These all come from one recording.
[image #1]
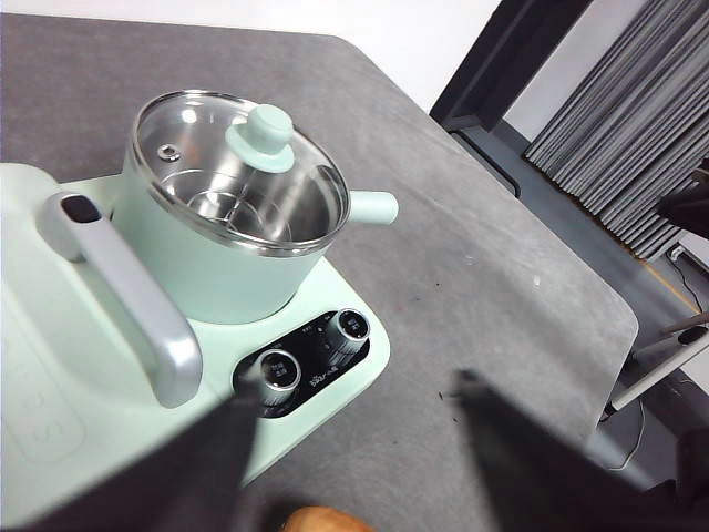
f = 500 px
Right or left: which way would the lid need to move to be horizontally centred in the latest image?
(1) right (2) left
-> 1
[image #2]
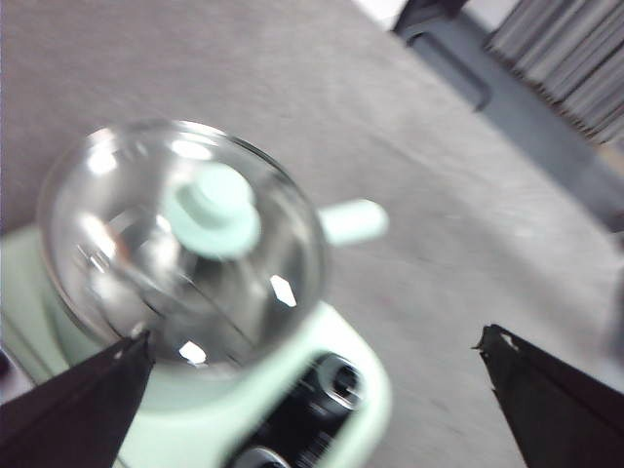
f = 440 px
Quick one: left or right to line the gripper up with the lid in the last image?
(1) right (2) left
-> 2
